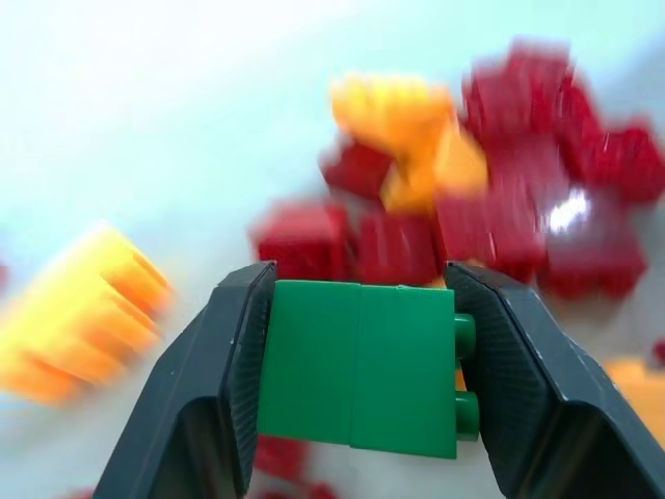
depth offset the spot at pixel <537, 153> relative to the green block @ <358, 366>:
78 mm
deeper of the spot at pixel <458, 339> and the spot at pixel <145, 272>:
The spot at pixel <145, 272>
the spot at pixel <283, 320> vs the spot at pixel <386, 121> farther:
The spot at pixel <386, 121>
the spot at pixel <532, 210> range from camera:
143 mm
